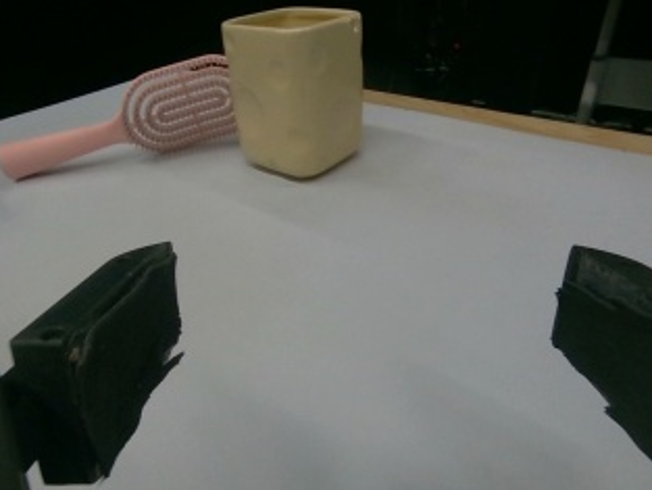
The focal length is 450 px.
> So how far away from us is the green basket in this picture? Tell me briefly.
I can't spot any green basket.
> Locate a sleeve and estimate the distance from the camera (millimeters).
I can't spot any sleeve.
> cup visible? True or false?
True.
